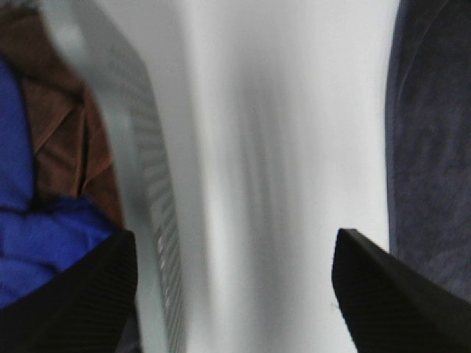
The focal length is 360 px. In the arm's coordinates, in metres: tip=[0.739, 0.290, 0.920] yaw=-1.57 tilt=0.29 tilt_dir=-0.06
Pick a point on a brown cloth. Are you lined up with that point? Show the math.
Brown cloth: pixel (72, 156)
Spot straight below the gripper: (225, 181)
Offset right in the image: about -0.108 m
Offset up in the image: about 0.023 m
Image right, in the arm's axes = (cos(yaw), sin(yaw)) = (cos(-1.57), sin(-1.57)) = (0.001, -1.000)
Image up, in the arm's axes = (-sin(yaw), cos(yaw)) = (1.000, 0.001)
Move = offset right * image right + offset up * image up = -0.108 * (0.001, -1.000) + 0.023 * (1.000, 0.001) = (0.023, 0.108) m
New position = tip + move = (0.739, 0.290) + (0.023, 0.108) = (0.762, 0.398) m
Distance to move = sqrt(0.023^2 + 0.108^2) = 0.110 m
Lined up (within 0.02 m)? 0.110 >= 0.02, so no
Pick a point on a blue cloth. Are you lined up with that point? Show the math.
Blue cloth: pixel (45, 240)
Spot straight below the gripper: (225, 181)
Offset right in the image: about -0.116 m
Offset up in the image: about -0.029 m
Image right, in the arm's axes = (cos(yaw), sin(yaw)) = (cos(-1.57), sin(-1.57)) = (0.001, -1.000)
Image up, in the arm's axes = (-sin(yaw), cos(yaw)) = (1.000, 0.001)
Move = offset right * image right + offset up * image up = -0.116 * (0.001, -1.000) + (-0.029) * (1.000, 0.001) = (-0.029, 0.116) m
New position = tip + move = (0.739, 0.290) + (-0.029, 0.116) = (0.710, 0.406) m
Distance to move = sqrt((-0.029)^2 + 0.116^2) = 0.120 m
Lined up (within 0.02 m)? 0.120 >= 0.02, so no
